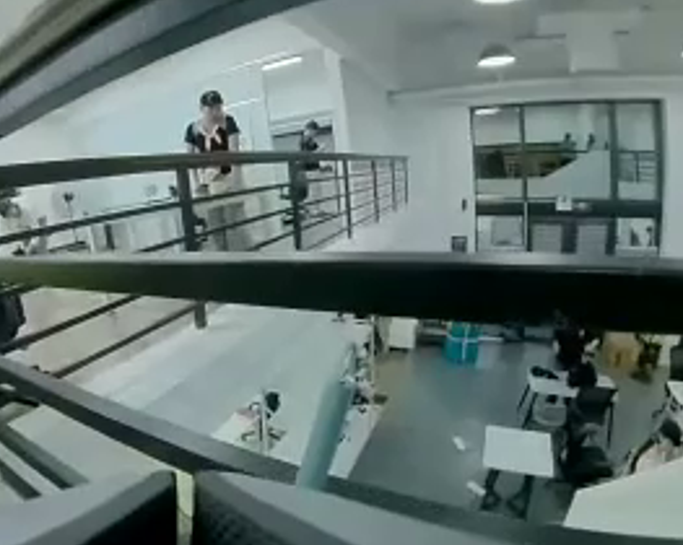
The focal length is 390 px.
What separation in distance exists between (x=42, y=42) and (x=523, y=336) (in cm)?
777.2

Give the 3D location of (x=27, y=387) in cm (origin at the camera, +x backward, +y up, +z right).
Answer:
(-40.8, -16.7, -42.1)

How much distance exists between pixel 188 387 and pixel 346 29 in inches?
151.82

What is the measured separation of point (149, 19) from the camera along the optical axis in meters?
0.20

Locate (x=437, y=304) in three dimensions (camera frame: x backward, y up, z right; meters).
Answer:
(-0.207, -0.016, 0.048)

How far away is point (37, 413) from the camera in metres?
1.10

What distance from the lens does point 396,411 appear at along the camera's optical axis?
5495mm

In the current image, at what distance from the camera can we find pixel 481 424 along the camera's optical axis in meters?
5.22

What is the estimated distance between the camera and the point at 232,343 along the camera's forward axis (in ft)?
5.80

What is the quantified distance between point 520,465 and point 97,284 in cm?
460.6

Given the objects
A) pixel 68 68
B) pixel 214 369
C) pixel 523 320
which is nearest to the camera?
pixel 523 320

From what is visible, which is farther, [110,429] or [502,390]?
[502,390]

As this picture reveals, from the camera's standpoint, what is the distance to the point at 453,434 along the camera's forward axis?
16.573 feet

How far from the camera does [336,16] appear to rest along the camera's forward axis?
3528mm

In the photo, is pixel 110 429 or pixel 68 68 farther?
pixel 110 429

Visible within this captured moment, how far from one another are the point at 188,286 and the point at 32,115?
0.816ft

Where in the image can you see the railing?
[455,286]

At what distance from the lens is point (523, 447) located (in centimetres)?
415.5
